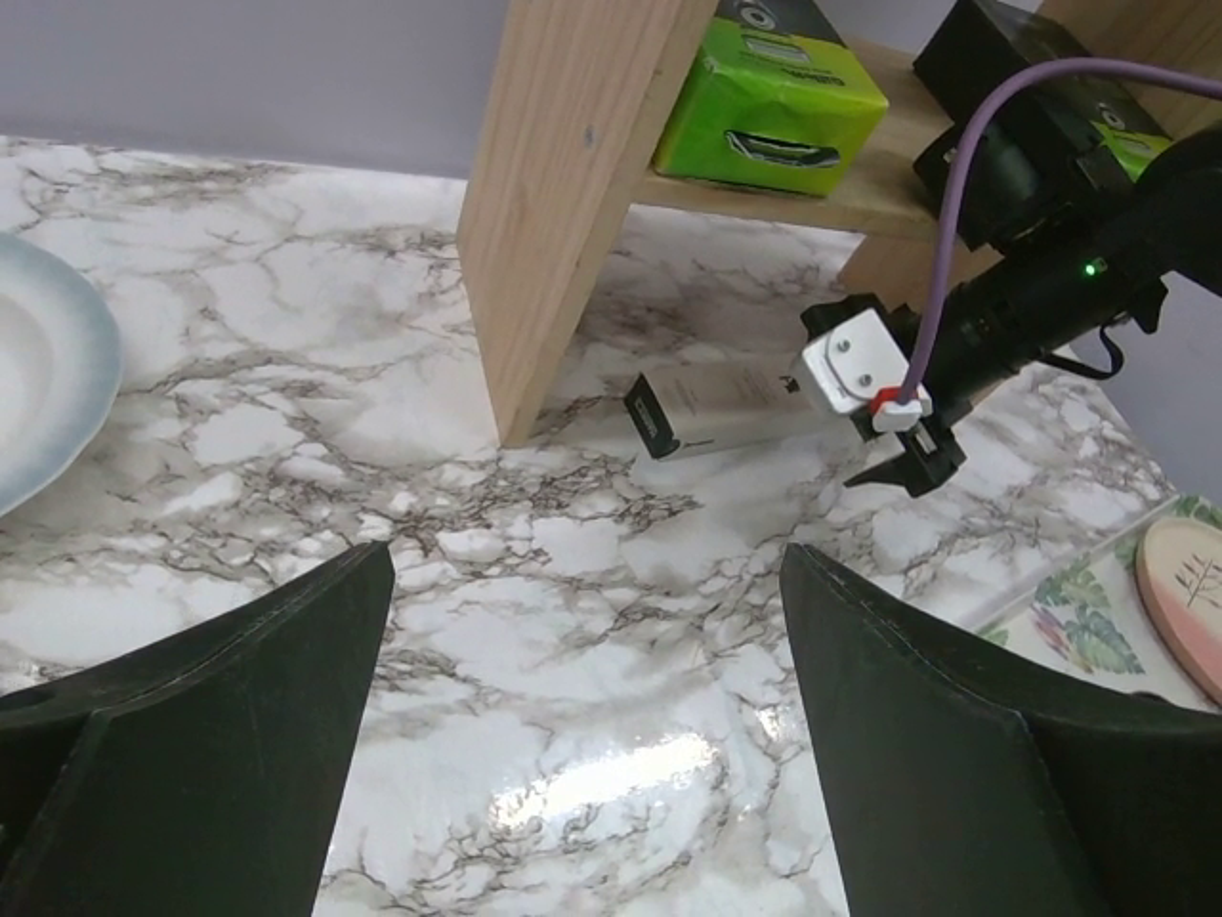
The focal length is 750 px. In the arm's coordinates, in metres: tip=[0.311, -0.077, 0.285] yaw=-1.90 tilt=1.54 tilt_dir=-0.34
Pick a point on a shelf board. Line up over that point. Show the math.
Shelf board: at (881, 195)
Where the gripper would land: (409, 838)
Gap right in the image ≈ 0.173 m
Gap up in the image ≈ 0.284 m
Image right, in the arm's axes = (cos(yaw), sin(yaw)) = (cos(-1.90), sin(-1.90)) = (-0.323, -0.946)
Image up, in the arm's axes = (-sin(yaw), cos(yaw)) = (0.946, -0.323)
Move = gap right × image right + gap up × image up = 0.173 × (-0.323, -0.946) + 0.284 × (0.946, -0.323) = (0.213, -0.255) m
New position = tip + move = (0.311, -0.077) + (0.213, -0.255) = (0.524, -0.332) m
Distance to move = √(0.213² + (-0.255)²) = 0.332 m
Lined up before the move (within 0.02 m)? 0.332 ≥ 0.02, so no
